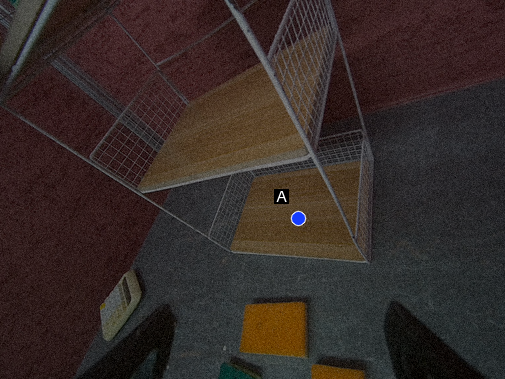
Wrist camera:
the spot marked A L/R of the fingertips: right
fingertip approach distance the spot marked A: 12.4 in
